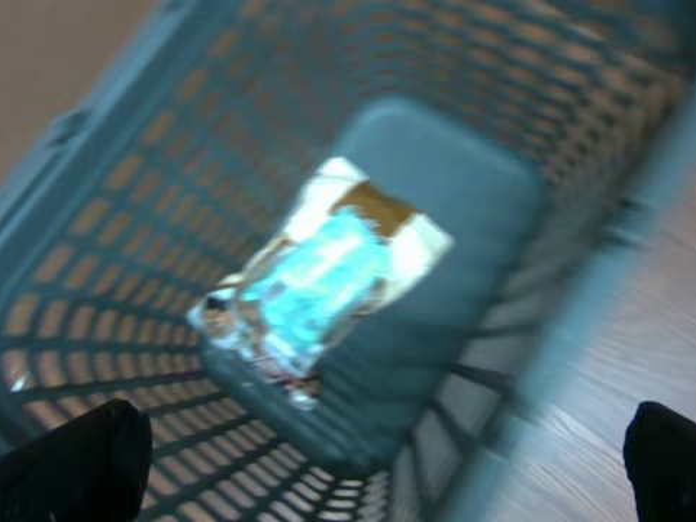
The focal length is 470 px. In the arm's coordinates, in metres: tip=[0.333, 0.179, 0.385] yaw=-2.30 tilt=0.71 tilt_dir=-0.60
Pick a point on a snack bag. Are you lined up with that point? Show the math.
Snack bag: at (355, 248)
Spot straight below the gripper: (409, 394)
Offset right in the image ≈ -0.049 m
Offset up in the image ≈ 0.131 m
Image right, in the arm's axes = (cos(yaw), sin(yaw)) = (cos(-2.30), sin(-2.30)) = (-0.666, -0.746)
Image up, in the arm's axes = (-sin(yaw), cos(yaw)) = (0.746, -0.666)
Move = offset right · image right + offset up · image up = -0.049 · (-0.666, -0.746) + 0.131 · (0.746, -0.666) = (0.130, -0.051) m
New position = tip + move = (0.333, 0.179) + (0.130, -0.051) = (0.463, 0.128) m
Distance to move = √(0.130² + (-0.051)²) = 0.140 m
Lined up (within 0.02 m)? 0.140 ≥ 0.02, so no
